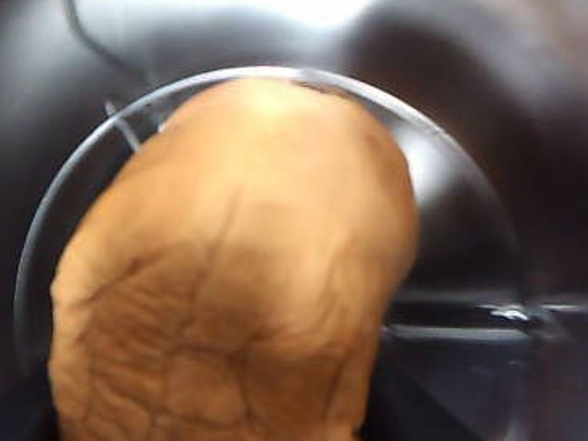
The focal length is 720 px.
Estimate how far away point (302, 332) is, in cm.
8.7
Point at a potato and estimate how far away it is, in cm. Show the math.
Position in the image: (226, 284)
Edge pixels: (55, 330), (377, 330)
Span in pixels = 377 - 55 = 322 px
Actual span: about 4.2 cm
Depth = focal length * actual span / span in pixels = 720 * 4.2 / 322 = 9.4 cm
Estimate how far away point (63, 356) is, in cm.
9.6
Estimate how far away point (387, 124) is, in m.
0.15
